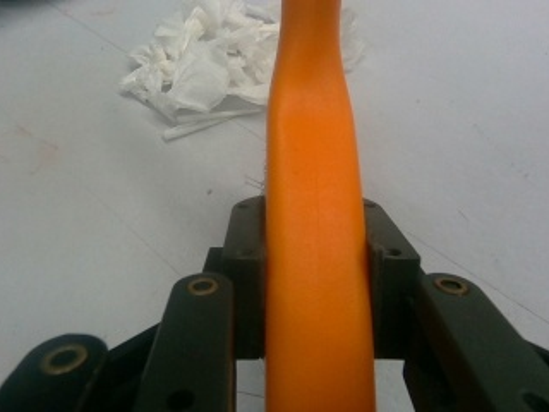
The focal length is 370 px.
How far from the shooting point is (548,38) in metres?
0.257

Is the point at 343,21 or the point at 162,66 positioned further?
the point at 343,21

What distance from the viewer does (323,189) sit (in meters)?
0.090

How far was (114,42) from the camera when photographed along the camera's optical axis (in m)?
0.282

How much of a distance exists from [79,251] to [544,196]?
0.820ft

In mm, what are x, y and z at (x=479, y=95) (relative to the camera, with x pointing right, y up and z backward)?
(129, 70, -235)

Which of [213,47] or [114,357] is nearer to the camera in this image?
[114,357]

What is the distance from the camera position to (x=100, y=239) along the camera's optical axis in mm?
200

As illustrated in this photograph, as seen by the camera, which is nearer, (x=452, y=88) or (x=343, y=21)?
(x=452, y=88)

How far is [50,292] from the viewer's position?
0.615 feet

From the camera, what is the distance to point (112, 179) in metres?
0.219

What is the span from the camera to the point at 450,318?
0.204ft

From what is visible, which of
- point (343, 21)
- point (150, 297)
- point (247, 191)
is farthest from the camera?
point (343, 21)

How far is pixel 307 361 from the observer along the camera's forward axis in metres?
0.073

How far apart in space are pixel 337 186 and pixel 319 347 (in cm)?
3.7

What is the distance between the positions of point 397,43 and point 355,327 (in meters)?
0.243

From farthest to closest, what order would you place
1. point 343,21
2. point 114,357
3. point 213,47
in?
1. point 343,21
2. point 213,47
3. point 114,357

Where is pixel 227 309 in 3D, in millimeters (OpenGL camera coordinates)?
(-8, -18, -64)

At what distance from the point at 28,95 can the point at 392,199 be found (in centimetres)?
25.6

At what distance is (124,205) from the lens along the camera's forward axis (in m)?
0.210

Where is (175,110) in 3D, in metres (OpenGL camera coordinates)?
(-0.063, 0.061, -0.238)

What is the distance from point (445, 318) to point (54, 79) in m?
0.297
